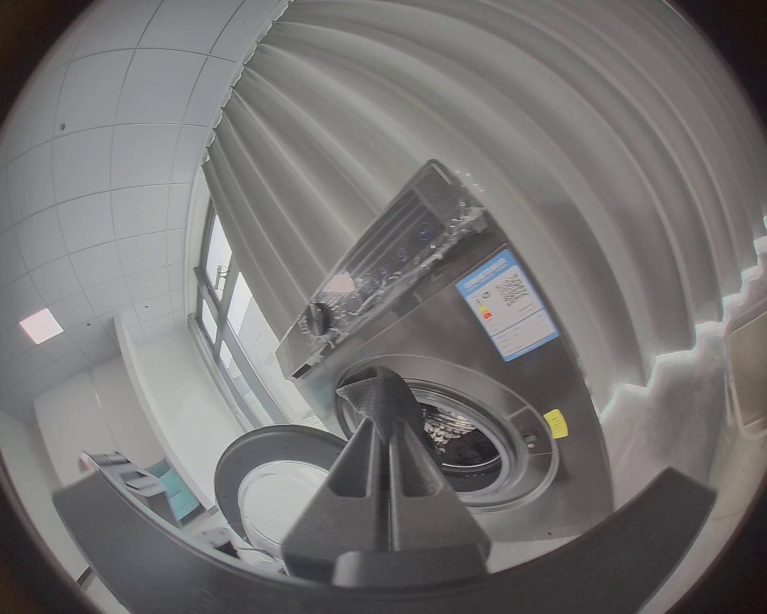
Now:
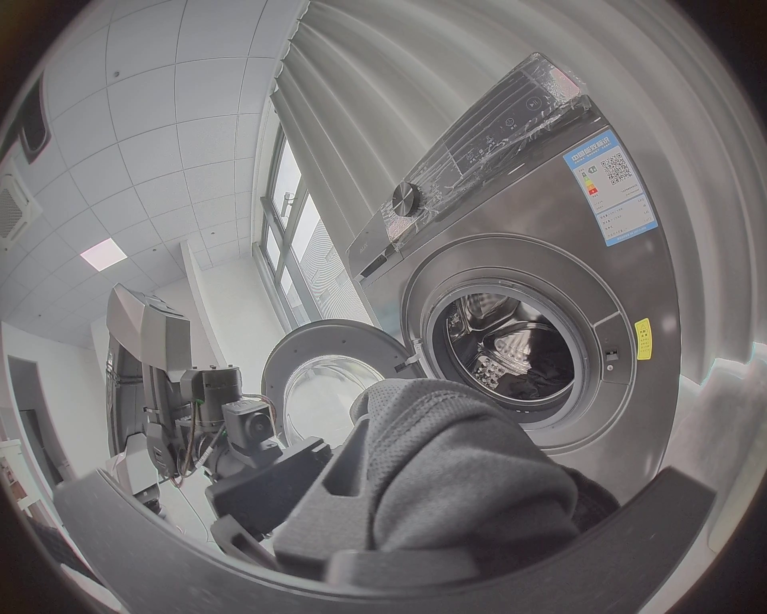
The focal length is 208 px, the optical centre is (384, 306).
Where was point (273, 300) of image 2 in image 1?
[214, 374]
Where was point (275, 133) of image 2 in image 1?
[206, 203]
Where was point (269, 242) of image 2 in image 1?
[205, 315]
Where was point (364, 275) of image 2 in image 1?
[296, 376]
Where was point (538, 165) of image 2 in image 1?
[431, 295]
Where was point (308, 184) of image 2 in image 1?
[239, 262]
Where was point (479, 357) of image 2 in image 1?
[425, 424]
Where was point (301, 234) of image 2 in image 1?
[236, 307]
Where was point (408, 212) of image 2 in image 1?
[321, 331]
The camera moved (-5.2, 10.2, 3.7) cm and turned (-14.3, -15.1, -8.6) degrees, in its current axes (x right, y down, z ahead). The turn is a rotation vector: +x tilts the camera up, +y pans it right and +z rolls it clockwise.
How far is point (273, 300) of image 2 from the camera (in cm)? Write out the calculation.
In image 1: (214, 374)
Lens distortion: too large to triangulate
Depth by eye: about 361.9 cm
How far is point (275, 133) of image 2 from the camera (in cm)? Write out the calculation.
In image 1: (206, 203)
Lens distortion: too large to triangulate
Depth by eye: about 172.1 cm
